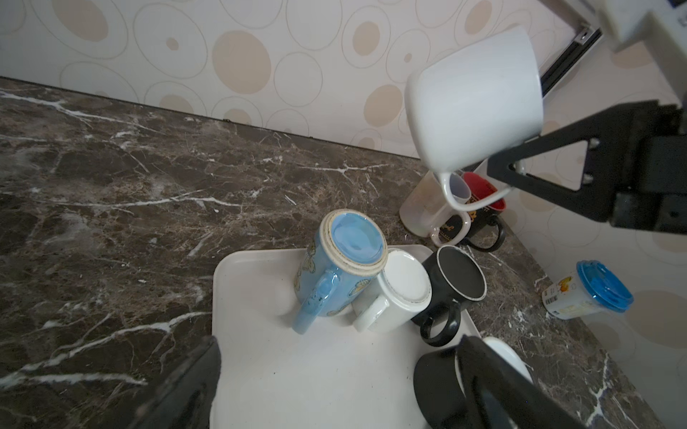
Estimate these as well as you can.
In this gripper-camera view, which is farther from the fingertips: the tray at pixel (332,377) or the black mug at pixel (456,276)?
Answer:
The black mug.
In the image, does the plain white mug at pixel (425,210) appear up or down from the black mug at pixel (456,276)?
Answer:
Up.
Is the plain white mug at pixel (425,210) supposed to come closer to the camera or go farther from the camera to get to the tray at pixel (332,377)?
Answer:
Closer.
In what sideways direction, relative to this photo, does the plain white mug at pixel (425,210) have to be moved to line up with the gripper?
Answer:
Left.
